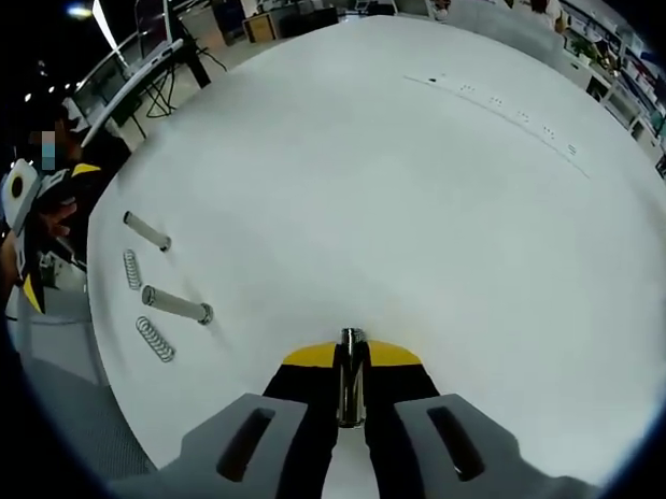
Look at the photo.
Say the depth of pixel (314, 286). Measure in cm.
about 14.4cm
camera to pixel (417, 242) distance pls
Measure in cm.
about 14.3cm
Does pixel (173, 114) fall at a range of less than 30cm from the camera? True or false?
false
